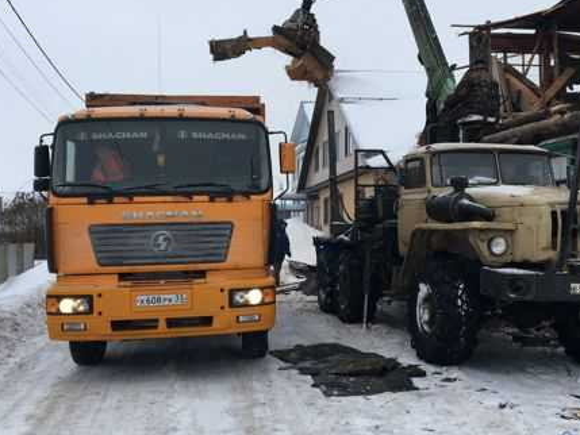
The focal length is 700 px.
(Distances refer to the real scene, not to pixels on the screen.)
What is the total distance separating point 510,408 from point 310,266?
11.7m

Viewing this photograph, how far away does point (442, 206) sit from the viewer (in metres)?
7.44

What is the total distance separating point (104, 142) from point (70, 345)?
238 centimetres

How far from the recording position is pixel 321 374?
7.26 meters

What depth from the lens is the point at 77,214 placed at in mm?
7079

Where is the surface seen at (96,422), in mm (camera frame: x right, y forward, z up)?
(-1606, 5882, -1704)

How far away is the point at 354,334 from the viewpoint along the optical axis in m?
9.96

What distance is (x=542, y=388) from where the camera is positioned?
6.60 m

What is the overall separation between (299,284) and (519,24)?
28.1 feet

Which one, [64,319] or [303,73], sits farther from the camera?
[303,73]

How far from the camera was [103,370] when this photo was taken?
313 inches

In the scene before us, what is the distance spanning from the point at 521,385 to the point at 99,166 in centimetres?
479

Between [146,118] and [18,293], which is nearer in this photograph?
[146,118]

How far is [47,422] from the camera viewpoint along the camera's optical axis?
5.98 metres

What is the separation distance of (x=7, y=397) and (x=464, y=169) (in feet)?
18.4

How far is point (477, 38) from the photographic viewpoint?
15.2m

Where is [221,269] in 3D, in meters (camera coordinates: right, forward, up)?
(-0.71, 7.23, -0.54)

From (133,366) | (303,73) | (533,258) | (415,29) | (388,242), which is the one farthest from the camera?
(303,73)

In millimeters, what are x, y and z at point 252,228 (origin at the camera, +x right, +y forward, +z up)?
(-397, 7344, -120)

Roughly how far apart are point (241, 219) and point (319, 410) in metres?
2.22

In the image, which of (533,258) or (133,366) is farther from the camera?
(133,366)

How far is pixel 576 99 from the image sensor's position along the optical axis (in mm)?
17171

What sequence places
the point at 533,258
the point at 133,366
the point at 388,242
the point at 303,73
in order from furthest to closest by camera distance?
the point at 303,73 > the point at 388,242 > the point at 133,366 > the point at 533,258
